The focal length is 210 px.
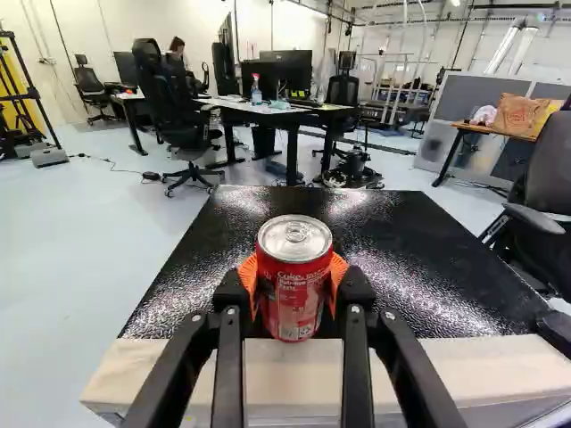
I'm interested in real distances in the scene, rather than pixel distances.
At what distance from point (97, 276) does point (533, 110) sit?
3.56 meters

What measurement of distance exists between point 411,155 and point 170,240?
3.96m

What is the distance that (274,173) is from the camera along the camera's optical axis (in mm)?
2706

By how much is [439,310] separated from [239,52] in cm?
707.5

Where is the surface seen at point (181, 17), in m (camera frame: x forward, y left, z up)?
(4.556, 2.472, 4.514)

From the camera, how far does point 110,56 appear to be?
13.943ft

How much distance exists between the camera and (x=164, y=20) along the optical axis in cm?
441.6

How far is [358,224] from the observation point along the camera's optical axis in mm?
367

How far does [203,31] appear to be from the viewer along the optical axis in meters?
4.90

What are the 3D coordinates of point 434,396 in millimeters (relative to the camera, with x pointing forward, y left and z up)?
(83, -56, -69)

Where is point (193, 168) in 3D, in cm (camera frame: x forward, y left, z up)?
(218.3, 103.5, 55.9)

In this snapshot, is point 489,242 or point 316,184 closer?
point 489,242

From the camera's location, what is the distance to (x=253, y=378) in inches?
6.49

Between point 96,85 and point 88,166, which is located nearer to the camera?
point 88,166

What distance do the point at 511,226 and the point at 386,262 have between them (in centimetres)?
106.7

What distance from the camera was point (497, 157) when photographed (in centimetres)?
256.0

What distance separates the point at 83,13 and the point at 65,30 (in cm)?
45.0

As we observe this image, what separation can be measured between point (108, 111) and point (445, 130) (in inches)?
264.41

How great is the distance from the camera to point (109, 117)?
15.768ft

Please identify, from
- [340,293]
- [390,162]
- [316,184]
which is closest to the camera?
[340,293]

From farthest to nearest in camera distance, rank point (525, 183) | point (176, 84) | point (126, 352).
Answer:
1. point (176, 84)
2. point (525, 183)
3. point (126, 352)

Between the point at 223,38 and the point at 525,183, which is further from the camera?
the point at 223,38

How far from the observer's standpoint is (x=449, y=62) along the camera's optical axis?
18.041 ft
